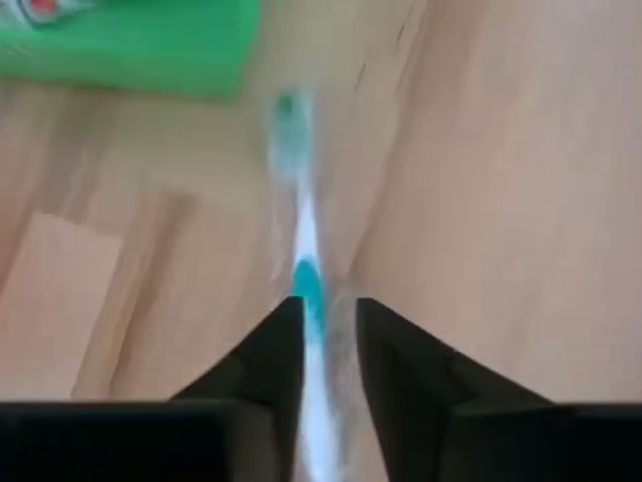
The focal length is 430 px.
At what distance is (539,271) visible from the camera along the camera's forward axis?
183 millimetres

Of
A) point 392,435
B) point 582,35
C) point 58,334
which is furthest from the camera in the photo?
point 582,35

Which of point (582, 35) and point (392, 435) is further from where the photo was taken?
point (582, 35)

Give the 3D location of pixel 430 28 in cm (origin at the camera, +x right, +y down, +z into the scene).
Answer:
(4.6, -9.1, 18.9)

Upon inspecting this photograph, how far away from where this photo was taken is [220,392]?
0.061 metres

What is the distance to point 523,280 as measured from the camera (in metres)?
0.183

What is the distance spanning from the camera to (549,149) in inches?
7.40

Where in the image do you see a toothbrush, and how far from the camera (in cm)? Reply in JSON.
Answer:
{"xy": [298, 255], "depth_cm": 17.8}

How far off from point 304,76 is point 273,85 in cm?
1.4

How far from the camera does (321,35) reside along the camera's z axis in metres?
0.186

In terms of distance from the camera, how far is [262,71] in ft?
0.603

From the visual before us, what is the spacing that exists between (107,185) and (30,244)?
0.040m

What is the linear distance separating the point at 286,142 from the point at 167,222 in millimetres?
60

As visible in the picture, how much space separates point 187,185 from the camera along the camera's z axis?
0.178m

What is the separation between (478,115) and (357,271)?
83 mm

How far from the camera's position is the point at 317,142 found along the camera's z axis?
18.2cm

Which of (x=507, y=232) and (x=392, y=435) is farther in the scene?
(x=507, y=232)

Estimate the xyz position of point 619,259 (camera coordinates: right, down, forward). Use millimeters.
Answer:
(123, 8, 186)
